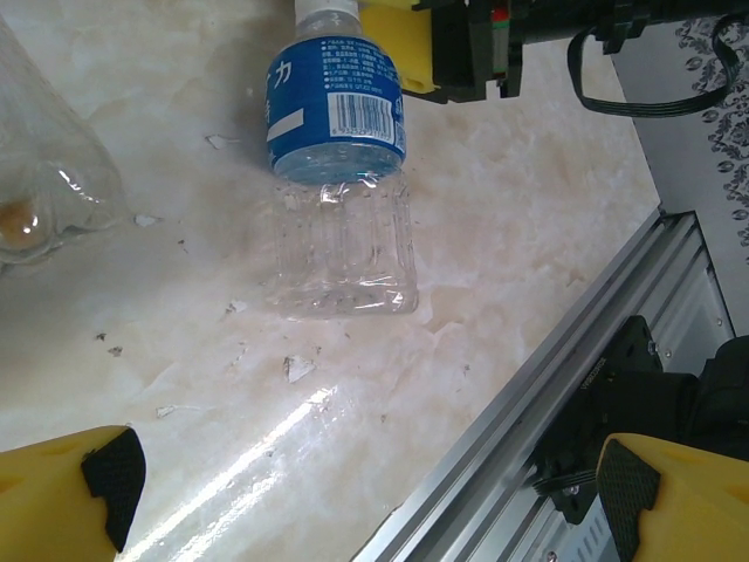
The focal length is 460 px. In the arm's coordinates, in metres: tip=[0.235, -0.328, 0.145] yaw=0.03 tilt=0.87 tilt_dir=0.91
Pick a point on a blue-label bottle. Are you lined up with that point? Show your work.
Blue-label bottle: pixel (339, 117)
Going straight down, the gripper lands at: (185, 406)
Gap right in the image: about 0.034 m
Gap up in the image: about 0.116 m
Image right, in the arm's axes = (cos(yaw), sin(yaw)) = (cos(0.03), sin(0.03)) = (1.000, 0.030)
Image up, in the arm's axes = (-sin(yaw), cos(yaw)) = (-0.030, 1.000)
Move = gap right * image right + gap up * image up = 0.034 * (1.000, 0.030) + 0.116 * (-0.030, 1.000) = (0.031, 0.117) m
Goal = tip + move = (0.235, -0.328) + (0.031, 0.117) = (0.266, -0.211) m
Distance to move = sqrt(0.031^2 + 0.117^2) = 0.121 m
Lined up (within 0.02 m)? 0.121 >= 0.02, so no
